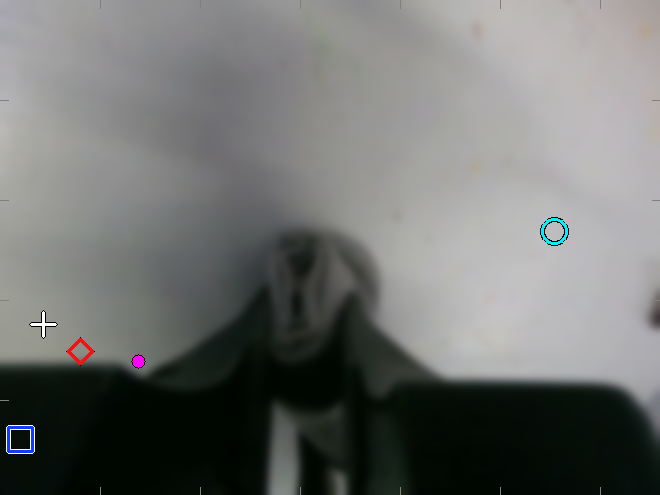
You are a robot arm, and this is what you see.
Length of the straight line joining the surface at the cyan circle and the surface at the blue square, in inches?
~10.2 inches
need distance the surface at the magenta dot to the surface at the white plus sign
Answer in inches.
Approximately 1.4 inches.
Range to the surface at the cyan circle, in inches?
I'd estimate 9.3 inches.
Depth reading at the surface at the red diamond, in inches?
Roughly 5.3 inches from the viewpoint.
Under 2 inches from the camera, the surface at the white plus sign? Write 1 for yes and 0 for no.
0
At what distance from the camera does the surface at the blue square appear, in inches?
The surface at the blue square sits about 1.2 inches away.
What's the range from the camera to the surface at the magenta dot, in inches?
It's roughly 5.8 inches from the lens.
